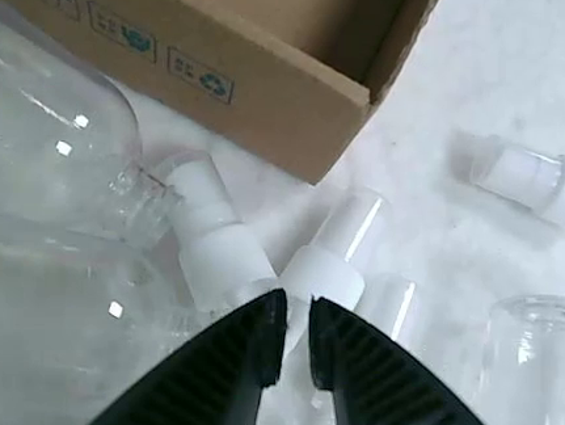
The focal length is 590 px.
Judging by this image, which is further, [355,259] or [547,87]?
[547,87]

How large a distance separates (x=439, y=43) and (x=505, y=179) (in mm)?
58

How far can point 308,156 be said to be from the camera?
0.538ft

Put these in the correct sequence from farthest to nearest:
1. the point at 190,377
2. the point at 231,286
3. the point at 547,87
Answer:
the point at 547,87 → the point at 231,286 → the point at 190,377

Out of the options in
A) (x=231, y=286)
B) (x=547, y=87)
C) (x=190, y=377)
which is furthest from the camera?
(x=547, y=87)

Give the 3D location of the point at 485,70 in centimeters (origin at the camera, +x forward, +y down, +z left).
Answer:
(21.0, -5.1, -7.3)

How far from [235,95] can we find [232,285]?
0.158 feet

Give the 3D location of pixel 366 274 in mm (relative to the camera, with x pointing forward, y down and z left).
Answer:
(175, 19, -25)

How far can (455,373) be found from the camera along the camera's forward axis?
0.556 feet

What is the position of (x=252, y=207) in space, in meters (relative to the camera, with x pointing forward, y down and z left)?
(0.177, -0.001, 0.009)

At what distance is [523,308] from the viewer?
0.18 meters

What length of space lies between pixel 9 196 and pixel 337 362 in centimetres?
10.7

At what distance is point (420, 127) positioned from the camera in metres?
0.20

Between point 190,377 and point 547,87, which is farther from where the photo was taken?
point 547,87

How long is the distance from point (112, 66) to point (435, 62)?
0.354ft

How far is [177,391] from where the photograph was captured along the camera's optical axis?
0.10 metres

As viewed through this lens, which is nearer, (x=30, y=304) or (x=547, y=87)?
(x=30, y=304)

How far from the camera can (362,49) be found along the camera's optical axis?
20.1cm

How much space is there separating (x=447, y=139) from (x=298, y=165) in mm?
58

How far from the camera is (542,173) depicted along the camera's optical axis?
0.18 m

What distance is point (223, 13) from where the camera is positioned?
0.13m

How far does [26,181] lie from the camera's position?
0.554 feet

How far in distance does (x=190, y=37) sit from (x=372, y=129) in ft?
0.25
